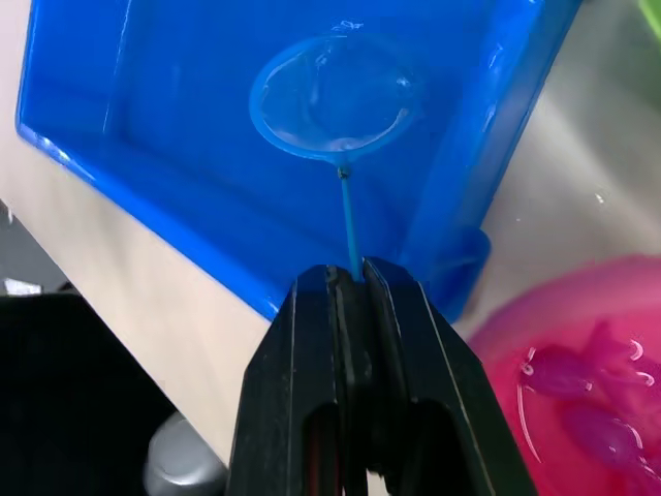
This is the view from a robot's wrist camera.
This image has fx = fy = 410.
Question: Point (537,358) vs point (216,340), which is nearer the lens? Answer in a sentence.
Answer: Depth-wise, of point (537,358) and point (216,340), the nearer is point (537,358).

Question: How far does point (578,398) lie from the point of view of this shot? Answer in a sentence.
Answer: The camera's distance to point (578,398) comes out to 14.4 centimeters.

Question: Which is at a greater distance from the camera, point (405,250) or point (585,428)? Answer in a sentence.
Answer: Between point (585,428) and point (405,250), the one that lies farther from the camera is point (585,428).

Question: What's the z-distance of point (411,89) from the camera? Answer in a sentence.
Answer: Point (411,89) appears at a camera distance of 16.4 centimeters.

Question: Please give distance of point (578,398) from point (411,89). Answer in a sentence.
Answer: The estimated distance from point (411,89) to point (578,398) is 13.2 centimeters.

